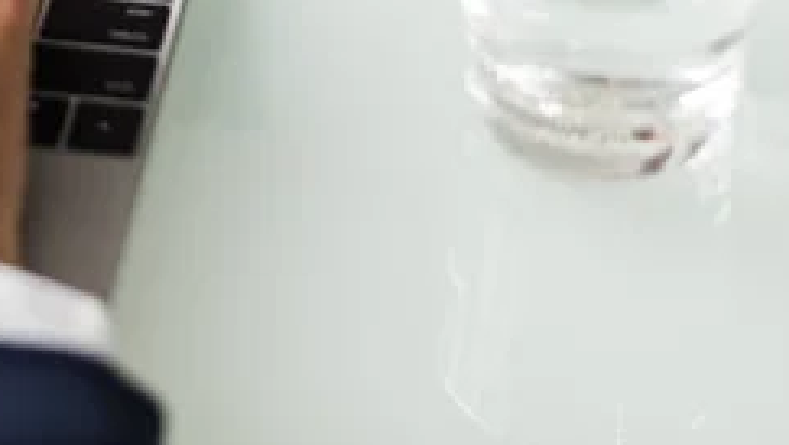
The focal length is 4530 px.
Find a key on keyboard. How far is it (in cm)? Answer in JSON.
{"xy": [105, 24], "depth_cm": 120.2}
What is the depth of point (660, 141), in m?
1.167
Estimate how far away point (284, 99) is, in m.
1.198
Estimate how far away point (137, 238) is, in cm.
115.8
